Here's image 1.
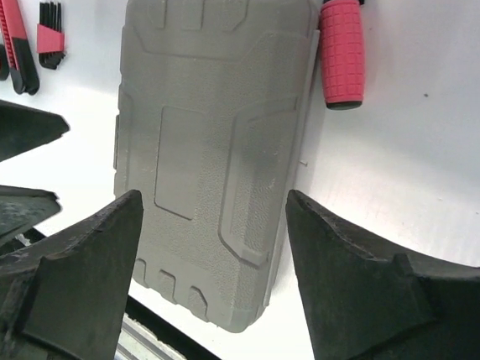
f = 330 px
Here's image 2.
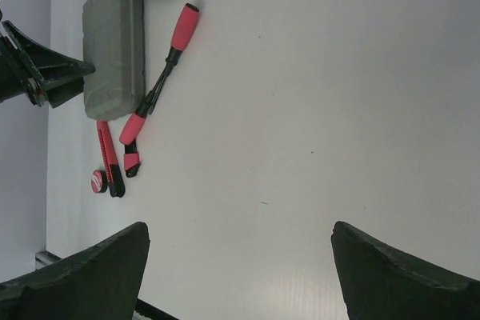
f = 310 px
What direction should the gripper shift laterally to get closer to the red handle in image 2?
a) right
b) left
b
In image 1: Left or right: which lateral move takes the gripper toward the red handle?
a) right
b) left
a
